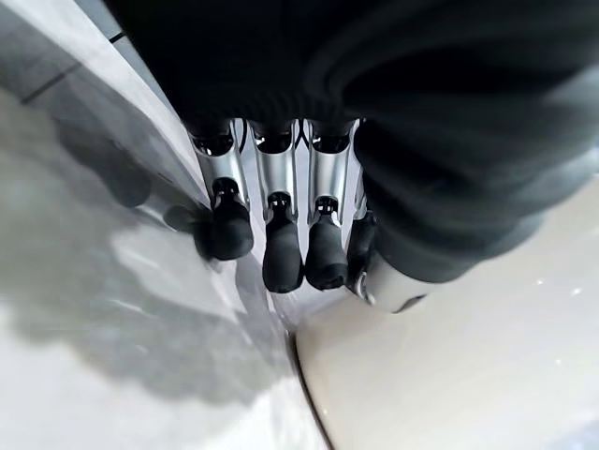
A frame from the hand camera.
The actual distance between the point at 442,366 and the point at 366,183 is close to 142 mm.
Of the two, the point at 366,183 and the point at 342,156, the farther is the point at 342,156.
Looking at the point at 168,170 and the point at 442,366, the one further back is the point at 442,366.
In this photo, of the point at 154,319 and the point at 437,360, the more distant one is the point at 437,360.
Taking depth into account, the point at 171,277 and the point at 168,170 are 43 mm apart.
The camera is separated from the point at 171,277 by 84 mm.
